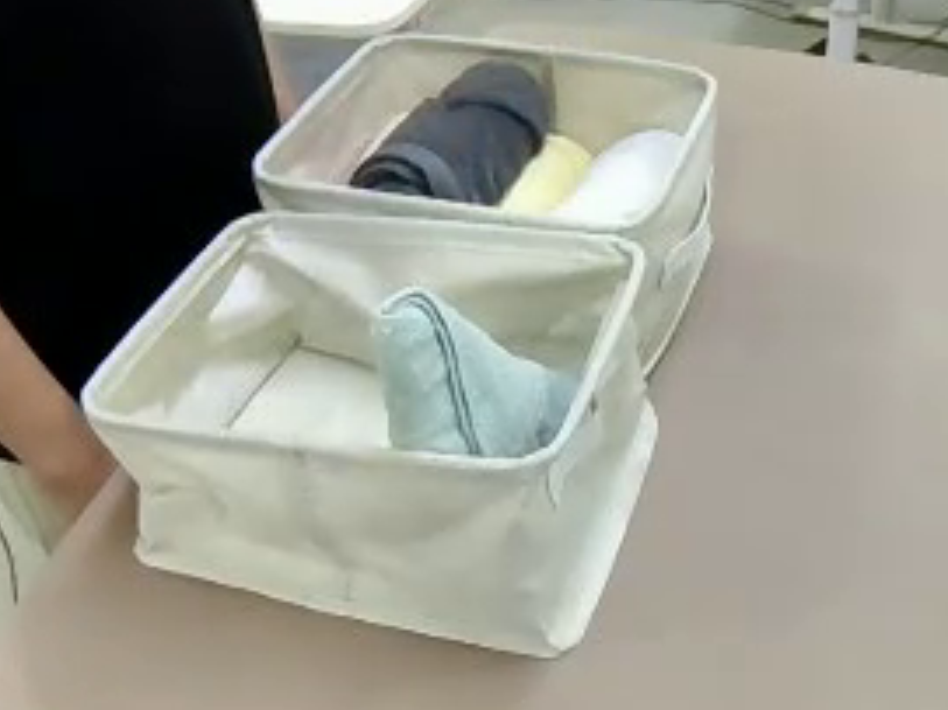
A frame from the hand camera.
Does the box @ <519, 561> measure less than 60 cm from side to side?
Yes.

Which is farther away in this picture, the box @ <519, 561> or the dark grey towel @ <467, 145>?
dark grey towel

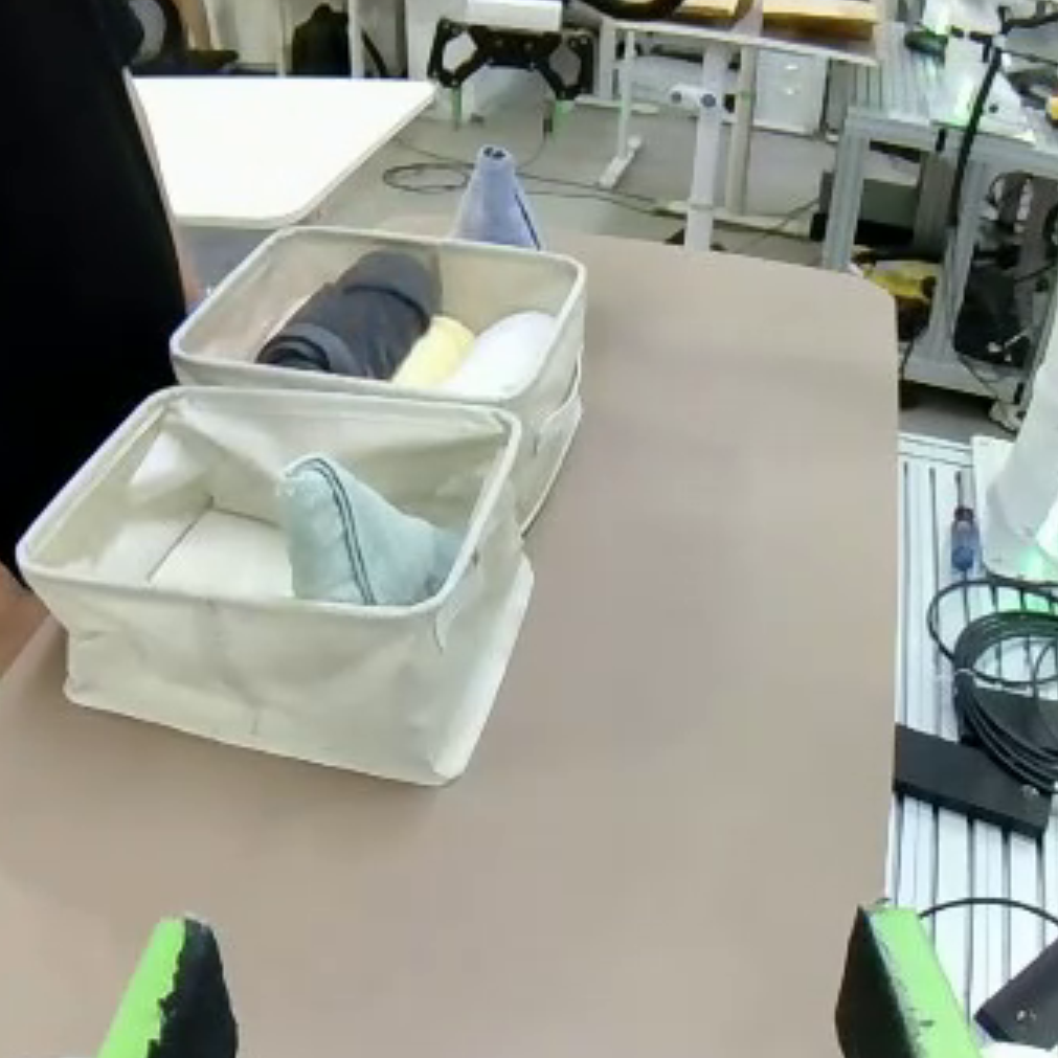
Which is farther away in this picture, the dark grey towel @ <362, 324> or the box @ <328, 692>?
dark grey towel

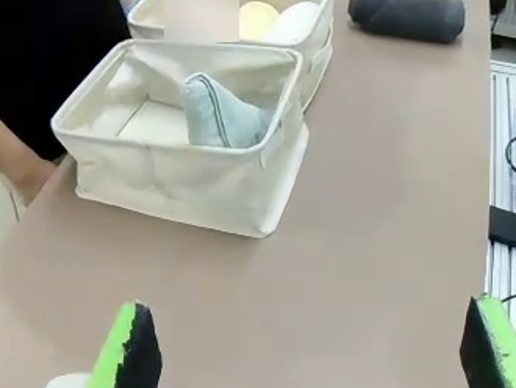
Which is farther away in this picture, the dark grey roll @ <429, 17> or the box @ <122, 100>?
dark grey roll

